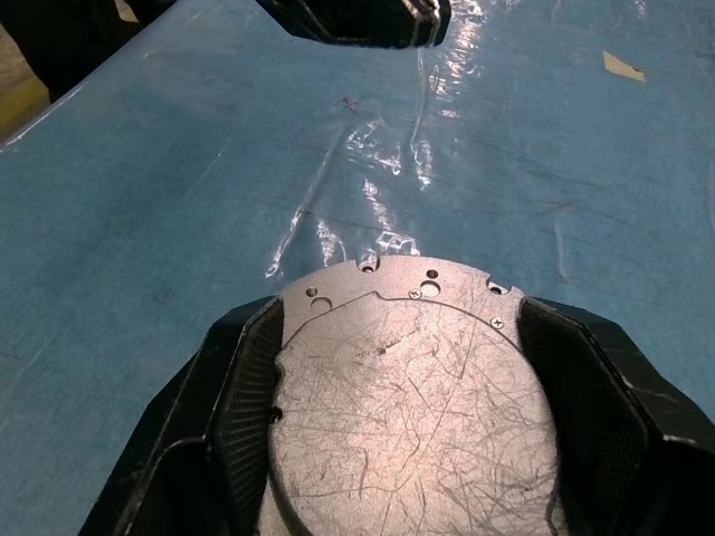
From the lens, the spot at (454,141) is about 0.209 m away.
The image puts the motor housing near (408,434) at a depth of 0.079 m.
Of the spot at (107,141) and the spot at (91,376), the one in front from the camera's view is the spot at (91,376).
The distance between the camera and the spot at (498,409) comes out to 0.082 m.
Judging by eye, the spot at (518,395) is 0.083 m from the camera.
Along the camera's viewing axis, the spot at (250,249) is 0.159 m out.
The spot at (427,264) is at a depth of 0.110 m.
The distance from the spot at (91,376) to the motor housing near (408,434) is 0.099 m.
